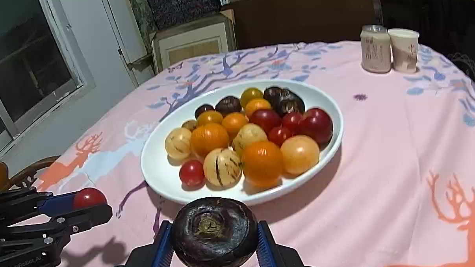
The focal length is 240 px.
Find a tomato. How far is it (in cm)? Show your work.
Position in the image: (190, 173)
Edge pixels: (189, 160), (193, 188)
Span in the image = √((193 − 189)² + (188 − 160)²) = 28 px
True span ≈ 3.0 cm
Distance from the camera = focal length × true span / span in the image = 240 × 3.0 / 28 = 25.7 cm
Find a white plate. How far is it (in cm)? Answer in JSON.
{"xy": [160, 173], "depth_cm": 29.4}
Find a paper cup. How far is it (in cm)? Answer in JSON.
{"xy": [405, 40], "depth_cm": 31.2}
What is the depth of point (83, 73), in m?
1.28
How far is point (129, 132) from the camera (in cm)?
43.8
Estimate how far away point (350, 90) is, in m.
0.36
